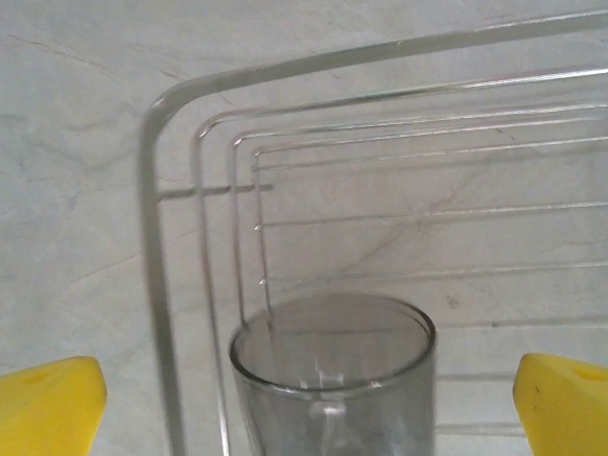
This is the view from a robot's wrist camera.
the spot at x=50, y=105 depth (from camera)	25.7 centimetres.
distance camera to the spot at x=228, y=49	23.6 centimetres.
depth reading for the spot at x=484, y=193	22.5 centimetres.
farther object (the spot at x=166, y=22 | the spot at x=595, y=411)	The spot at x=166, y=22.
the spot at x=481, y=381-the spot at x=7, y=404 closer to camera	The spot at x=7, y=404.
